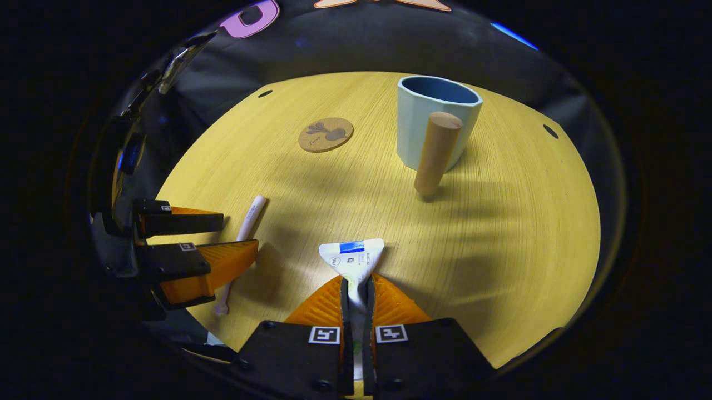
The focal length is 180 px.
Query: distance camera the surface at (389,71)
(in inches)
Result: 14.7 in.
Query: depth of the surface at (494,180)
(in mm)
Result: 167 mm.
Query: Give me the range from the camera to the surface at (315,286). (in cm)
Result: 14.3 cm.
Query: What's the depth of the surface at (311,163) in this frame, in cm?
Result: 21.3 cm.
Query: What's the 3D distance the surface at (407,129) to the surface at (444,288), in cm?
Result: 16.4 cm.
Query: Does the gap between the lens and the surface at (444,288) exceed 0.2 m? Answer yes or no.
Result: No.
